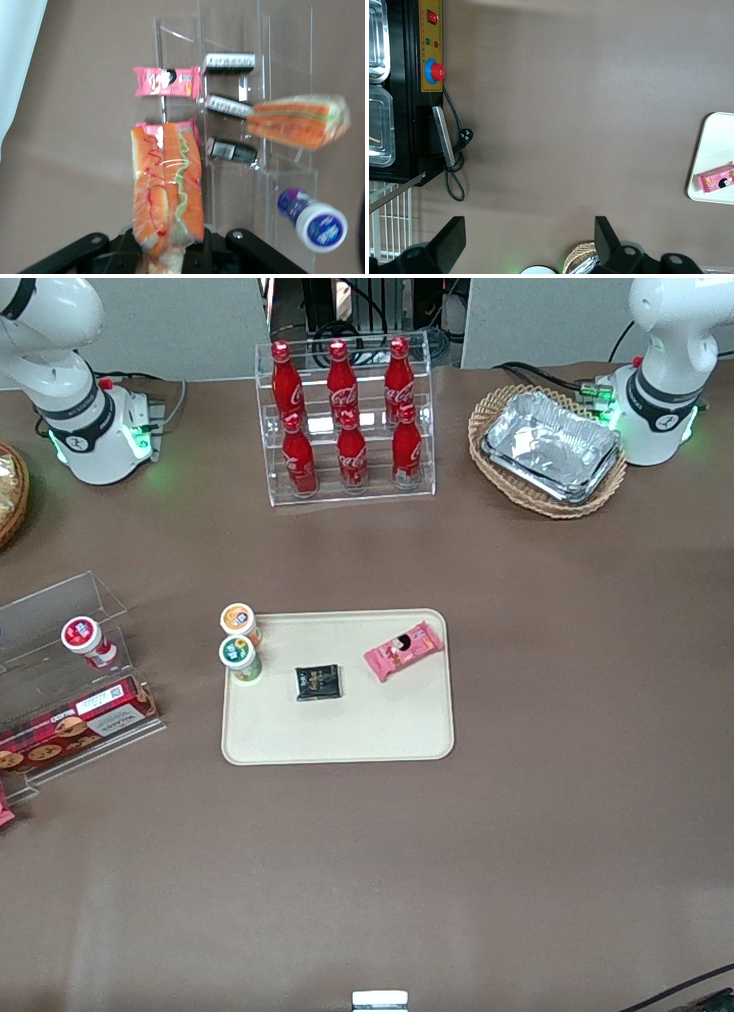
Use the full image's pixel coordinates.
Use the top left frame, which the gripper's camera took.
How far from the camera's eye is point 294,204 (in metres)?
0.307

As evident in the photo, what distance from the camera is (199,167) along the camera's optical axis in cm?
13.9

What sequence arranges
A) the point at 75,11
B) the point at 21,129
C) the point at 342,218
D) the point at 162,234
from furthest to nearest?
the point at 21,129 → the point at 75,11 → the point at 342,218 → the point at 162,234

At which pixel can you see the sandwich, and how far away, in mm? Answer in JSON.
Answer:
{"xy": [167, 188], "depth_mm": 120}

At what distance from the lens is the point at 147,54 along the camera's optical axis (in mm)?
463

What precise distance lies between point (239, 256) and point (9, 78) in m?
0.530

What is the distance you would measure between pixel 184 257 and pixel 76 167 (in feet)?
1.572

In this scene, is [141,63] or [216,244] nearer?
[216,244]

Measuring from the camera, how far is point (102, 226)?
51.2 cm

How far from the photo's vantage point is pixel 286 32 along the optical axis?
455 mm

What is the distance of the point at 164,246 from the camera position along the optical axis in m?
0.102

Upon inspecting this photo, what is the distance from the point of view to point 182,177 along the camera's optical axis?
0.417ft

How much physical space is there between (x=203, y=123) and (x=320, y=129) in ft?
0.862

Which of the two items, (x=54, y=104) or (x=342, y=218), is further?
(x=54, y=104)

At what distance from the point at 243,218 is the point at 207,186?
0.116 meters

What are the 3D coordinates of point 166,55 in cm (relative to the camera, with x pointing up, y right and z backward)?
(17.3, -3.8, -46.2)

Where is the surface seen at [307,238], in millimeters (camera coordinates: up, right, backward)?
(-124, 150, -267)

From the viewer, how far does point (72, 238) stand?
0.516m
